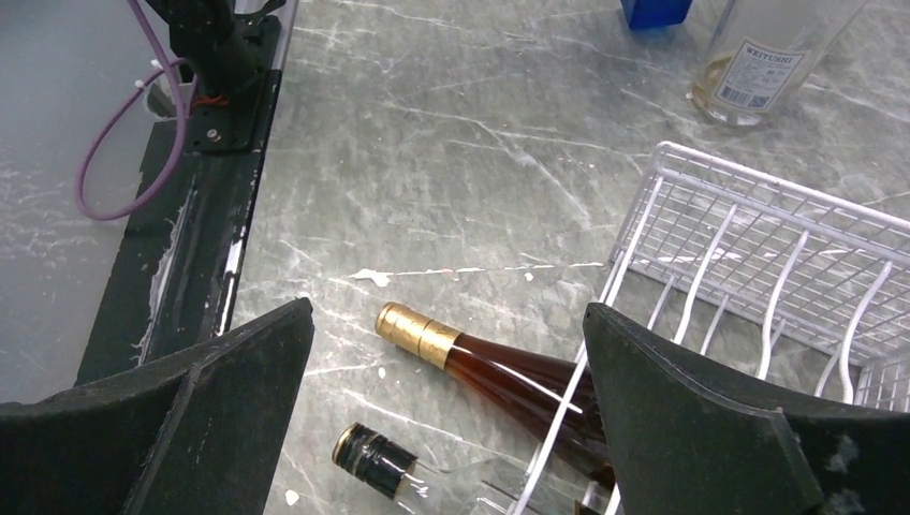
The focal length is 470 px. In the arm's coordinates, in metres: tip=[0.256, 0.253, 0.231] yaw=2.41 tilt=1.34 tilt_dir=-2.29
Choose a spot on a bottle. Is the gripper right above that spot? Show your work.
Bottle: pixel (519, 378)
Where the gripper would land: (477, 414)
Error right in the picture ~ 0.031 m
Error up in the picture ~ 0.015 m
Picture right, in the arm's axes = (cos(yaw), sin(yaw)) = (cos(2.41), sin(2.41)) = (-0.744, 0.668)
Picture up, in the arm's axes = (-sin(yaw), cos(yaw)) = (-0.668, -0.744)
Move = error right * picture right + error up * picture up = 0.031 * (-0.744, 0.668) + 0.015 * (-0.668, -0.744) = (-0.033, 0.010) m
Target = tip + move = (0.256, 0.253) + (-0.033, 0.010) = (0.223, 0.263) m
Distance to move = sqrt((-0.033)**2 + 0.010**2) = 0.034 m
Lined up (within 0.02 m)? 0.034 >= 0.02, so no
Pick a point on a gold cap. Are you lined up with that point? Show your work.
Gold cap: pixel (425, 337)
Where the gripper would land: (477, 414)
Error right in the picture ~ -0.034 m
Error up in the picture ~ 0.047 m
Picture right, in the arm's axes = (cos(yaw), sin(yaw)) = (cos(2.41), sin(2.41)) = (-0.744, 0.668)
Picture up, in the arm's axes = (-sin(yaw), cos(yaw)) = (-0.668, -0.744)
Move = error right * picture right + error up * picture up = -0.034 * (-0.744, 0.668) + 0.047 * (-0.668, -0.744) = (-0.006, -0.058) m
Target = tip + move = (0.256, 0.253) + (-0.006, -0.058) = (0.250, 0.195) m
Distance to move = sqrt((-0.006)**2 + (-0.058)**2) = 0.058 m
Lined up (within 0.02 m)? 0.058 >= 0.02, so no
